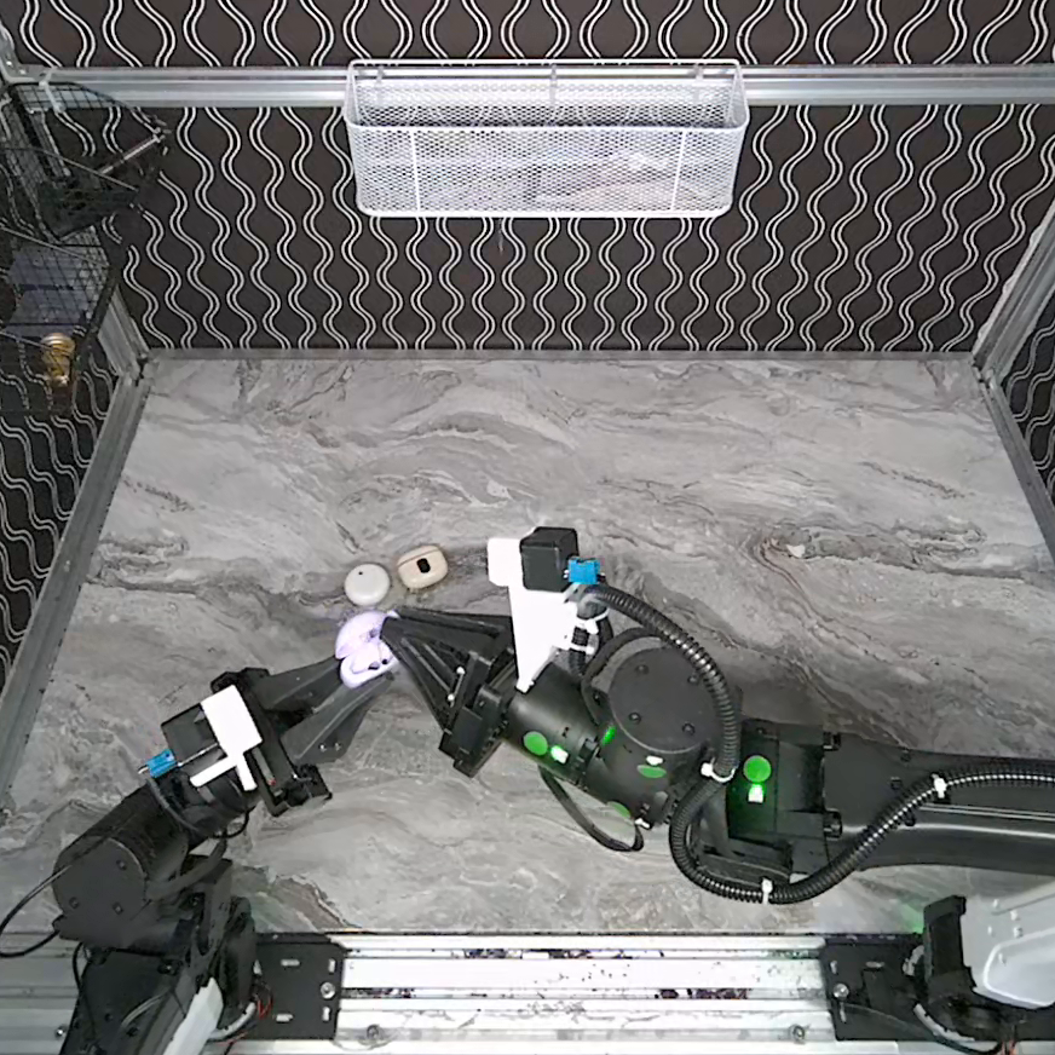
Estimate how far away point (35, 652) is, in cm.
100.4
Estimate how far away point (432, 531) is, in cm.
105.4
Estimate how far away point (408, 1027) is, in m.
0.745
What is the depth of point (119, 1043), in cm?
54.5
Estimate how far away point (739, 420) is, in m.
1.161
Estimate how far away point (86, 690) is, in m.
0.931
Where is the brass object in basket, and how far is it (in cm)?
(57, 345), 83.4 cm
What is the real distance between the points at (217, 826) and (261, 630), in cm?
38.0
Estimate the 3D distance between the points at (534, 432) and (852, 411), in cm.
41.6
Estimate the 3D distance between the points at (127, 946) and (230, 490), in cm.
62.6
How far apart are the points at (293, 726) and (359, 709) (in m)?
0.050
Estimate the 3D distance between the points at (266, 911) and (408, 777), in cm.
16.7
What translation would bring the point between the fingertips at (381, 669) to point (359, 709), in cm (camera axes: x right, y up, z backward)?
-1.6, -2.9, -0.6
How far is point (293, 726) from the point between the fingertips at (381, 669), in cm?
6.7
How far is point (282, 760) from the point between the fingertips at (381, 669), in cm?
8.4
